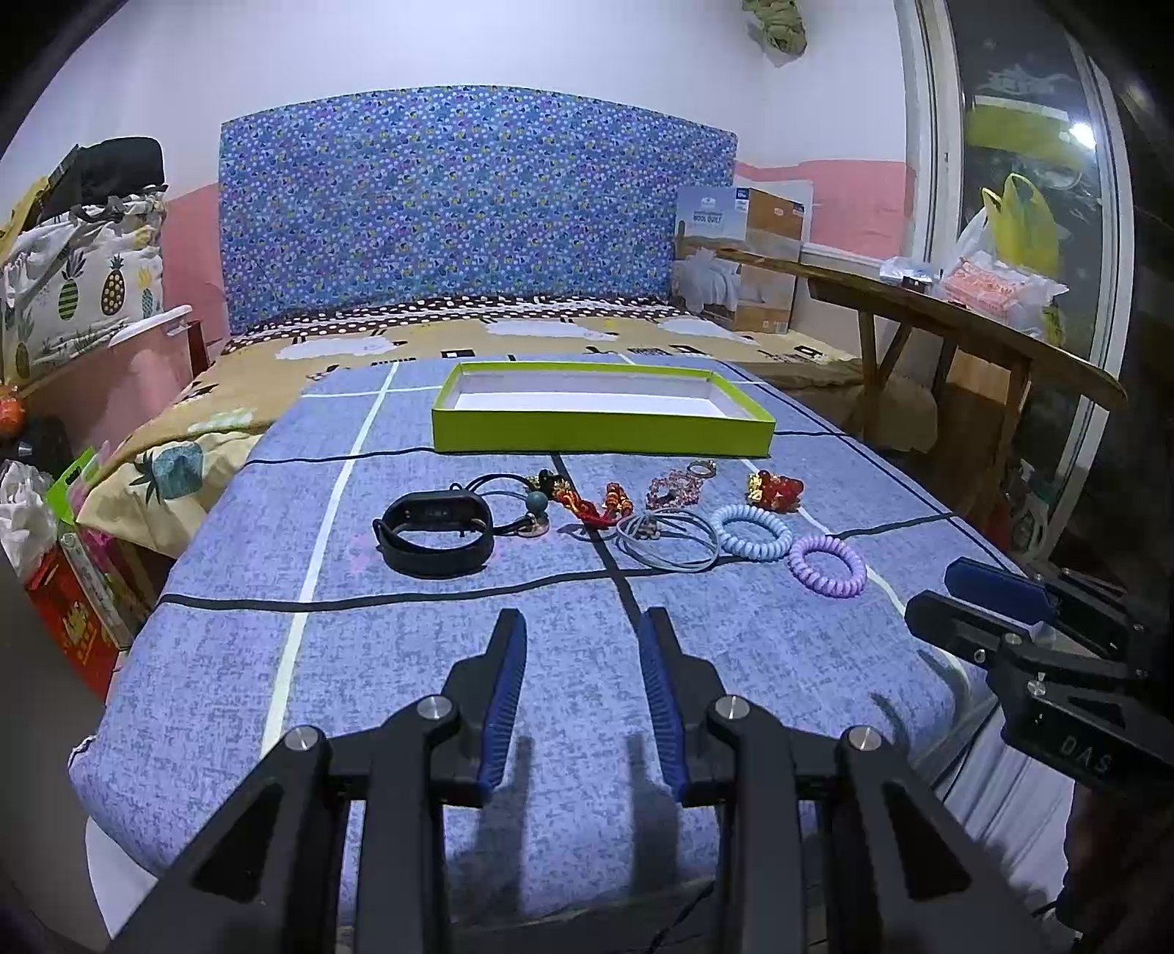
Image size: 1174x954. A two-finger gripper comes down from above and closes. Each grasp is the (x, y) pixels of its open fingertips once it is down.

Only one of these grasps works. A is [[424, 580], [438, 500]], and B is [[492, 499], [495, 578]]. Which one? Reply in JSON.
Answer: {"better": "A", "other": "slips"}

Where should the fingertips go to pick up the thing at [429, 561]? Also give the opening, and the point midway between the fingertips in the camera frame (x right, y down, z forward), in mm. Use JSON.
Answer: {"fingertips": [[364, 522], [514, 536]], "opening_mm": 89, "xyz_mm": [-79, 14, 239]}

